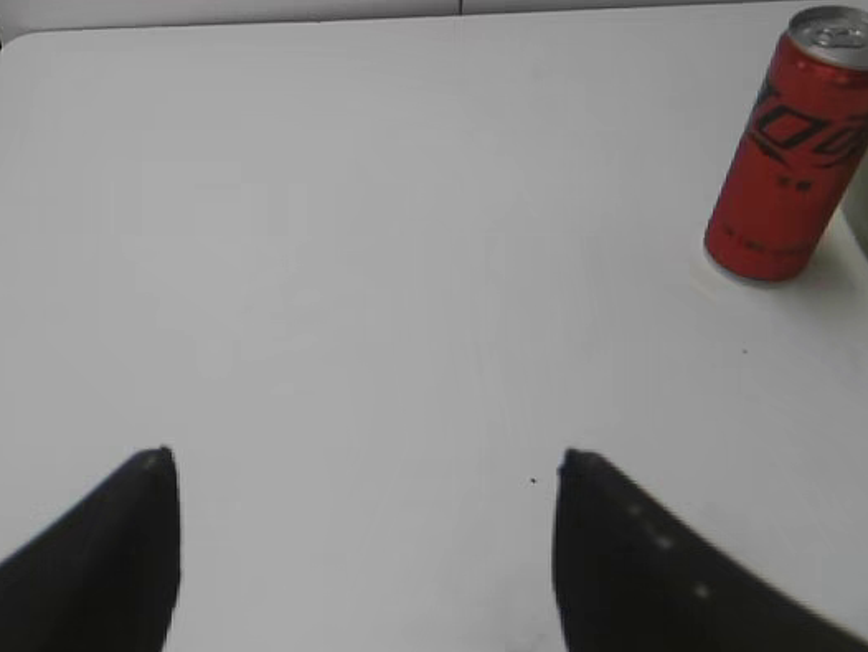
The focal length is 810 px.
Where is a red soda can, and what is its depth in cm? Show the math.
Pixel: (792, 144)
Opposite edges: (752, 280), (856, 9)
Span in pixels = sqrt((856 - 752)**2 + (280 - 9)**2) = 290 px
Real span ~ 13.9 cm
Depth = focal length * real span / span in pixels = 810 * 13.9 / 290 = 38.8 cm
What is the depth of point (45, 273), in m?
0.477
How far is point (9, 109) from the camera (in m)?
0.595
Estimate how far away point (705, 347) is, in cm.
41.4
